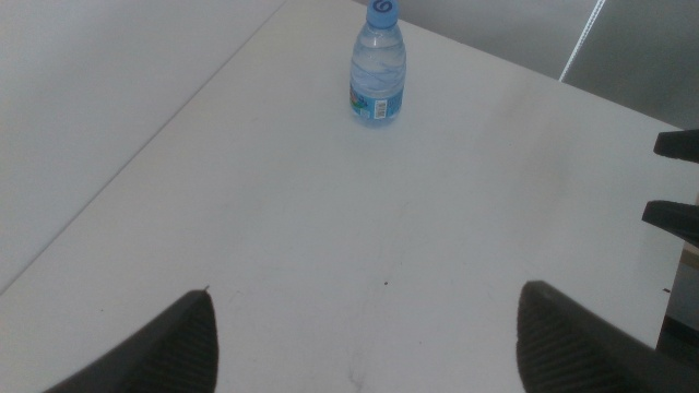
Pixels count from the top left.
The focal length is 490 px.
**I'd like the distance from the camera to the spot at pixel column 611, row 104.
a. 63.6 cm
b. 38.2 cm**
a

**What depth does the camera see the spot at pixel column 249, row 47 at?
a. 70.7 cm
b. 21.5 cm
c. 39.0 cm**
a

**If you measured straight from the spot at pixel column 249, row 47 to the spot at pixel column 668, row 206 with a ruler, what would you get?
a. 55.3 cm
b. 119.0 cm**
a

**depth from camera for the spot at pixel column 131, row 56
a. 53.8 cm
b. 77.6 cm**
a

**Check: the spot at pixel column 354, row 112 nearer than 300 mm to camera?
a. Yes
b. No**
b

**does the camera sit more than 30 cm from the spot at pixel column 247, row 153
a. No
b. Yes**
b

